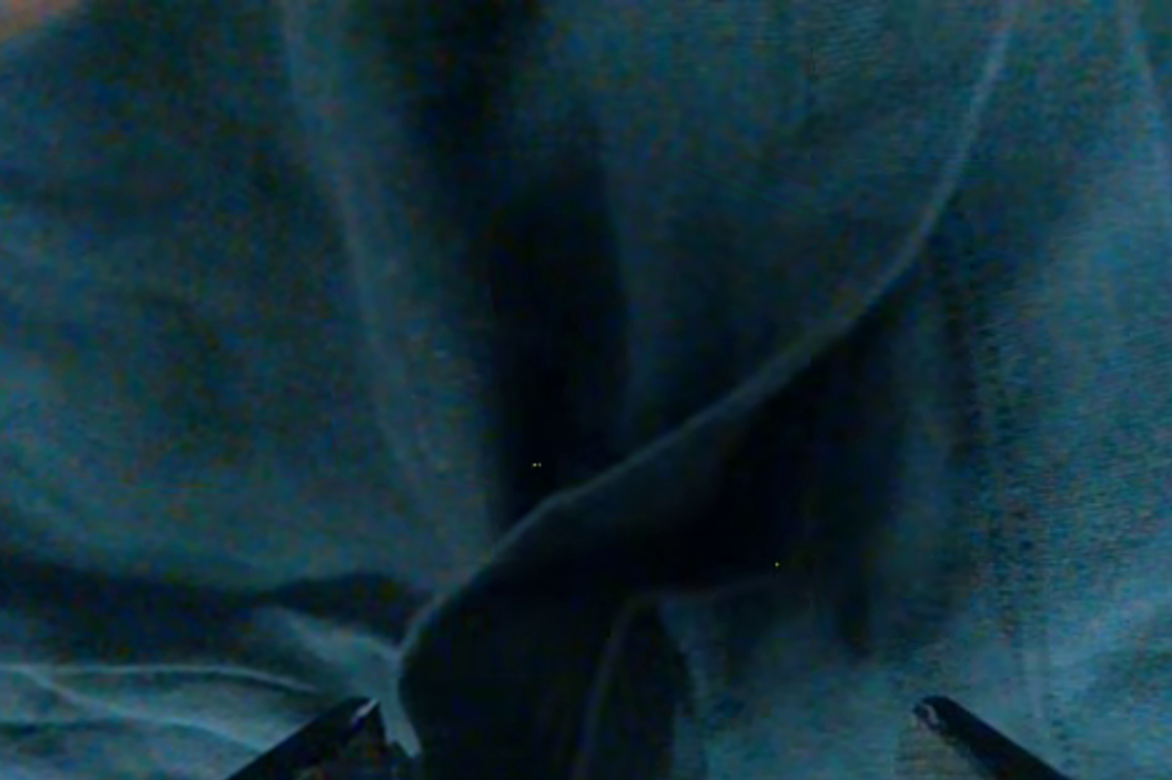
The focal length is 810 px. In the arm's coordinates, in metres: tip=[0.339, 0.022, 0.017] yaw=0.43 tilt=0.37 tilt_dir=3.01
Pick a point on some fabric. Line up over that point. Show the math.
Fabric: pixel (637, 377)
Spot straight below the gripper: (698, 645)
Offset right in the picture: about -0.009 m
Offset up in the picture: about 0.040 m
Picture right, in the arm's axes = (cos(yaw), sin(yaw)) = (cos(0.43), sin(0.43)) = (0.909, 0.417)
Picture up, in the arm's axes = (-sin(yaw), cos(yaw)) = (-0.417, 0.909)
Move = offset right * picture right + offset up * picture up = -0.009 * (0.909, 0.417) + 0.040 * (-0.417, 0.909) = (-0.025, 0.033) m
New position = tip + move = (0.339, 0.022) + (-0.025, 0.033) = (0.314, 0.055) m
Distance to move = sqrt((-0.025)^2 + 0.033^2) = 0.041 m
Already lined up (within 0.02 m)? 0.041 >= 0.02, so no
